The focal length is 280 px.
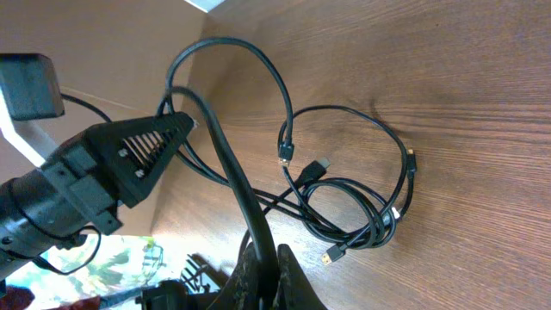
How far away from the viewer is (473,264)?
0.878 ft

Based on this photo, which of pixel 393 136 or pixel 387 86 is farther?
pixel 387 86

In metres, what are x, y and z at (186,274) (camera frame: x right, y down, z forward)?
(-0.203, 0.280, 0.651)

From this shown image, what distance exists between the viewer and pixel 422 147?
0.329m

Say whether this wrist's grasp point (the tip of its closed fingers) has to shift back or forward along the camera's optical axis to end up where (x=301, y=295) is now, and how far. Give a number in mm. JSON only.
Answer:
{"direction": "back", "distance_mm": 35}

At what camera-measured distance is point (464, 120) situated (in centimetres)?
30.1

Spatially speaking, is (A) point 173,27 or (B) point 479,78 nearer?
(B) point 479,78

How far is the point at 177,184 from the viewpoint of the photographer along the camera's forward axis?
2.826ft

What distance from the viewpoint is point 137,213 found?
0.936 metres

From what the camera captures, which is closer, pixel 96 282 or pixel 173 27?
pixel 173 27

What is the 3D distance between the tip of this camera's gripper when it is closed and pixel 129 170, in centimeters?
17.1

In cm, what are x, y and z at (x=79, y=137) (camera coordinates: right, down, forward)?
(-14.1, -1.2, 20.1)

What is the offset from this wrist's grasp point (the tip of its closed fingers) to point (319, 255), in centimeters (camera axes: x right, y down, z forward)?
(6.8, 11.2, 31.2)

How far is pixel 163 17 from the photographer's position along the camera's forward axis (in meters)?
0.917

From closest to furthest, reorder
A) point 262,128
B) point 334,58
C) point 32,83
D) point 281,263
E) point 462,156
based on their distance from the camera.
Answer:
point 281,263
point 32,83
point 462,156
point 334,58
point 262,128

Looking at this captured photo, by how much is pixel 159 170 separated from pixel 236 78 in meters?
0.526

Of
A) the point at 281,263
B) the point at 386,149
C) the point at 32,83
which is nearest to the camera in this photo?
the point at 281,263

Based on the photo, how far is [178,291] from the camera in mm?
430

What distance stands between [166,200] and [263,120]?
1.639 feet

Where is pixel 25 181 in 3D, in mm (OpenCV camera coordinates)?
(-179, 19, 200)

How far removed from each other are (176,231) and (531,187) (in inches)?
30.26

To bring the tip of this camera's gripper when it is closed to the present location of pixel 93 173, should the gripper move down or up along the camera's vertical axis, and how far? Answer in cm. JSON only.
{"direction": "up", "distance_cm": 2.2}

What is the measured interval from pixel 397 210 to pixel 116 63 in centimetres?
88.2

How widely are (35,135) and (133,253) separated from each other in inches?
106.05

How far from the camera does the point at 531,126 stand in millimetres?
257

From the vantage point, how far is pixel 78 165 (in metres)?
0.184

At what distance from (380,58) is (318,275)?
32.4 cm
